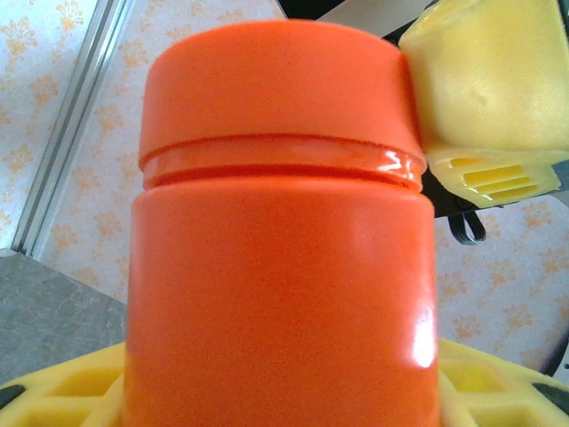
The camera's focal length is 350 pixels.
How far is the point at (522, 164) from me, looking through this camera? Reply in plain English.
Roughly 2.6 inches.
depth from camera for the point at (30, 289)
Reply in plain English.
The point at (30, 289) sits about 21.5 inches away.
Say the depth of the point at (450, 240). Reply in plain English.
25.3 inches, roughly.
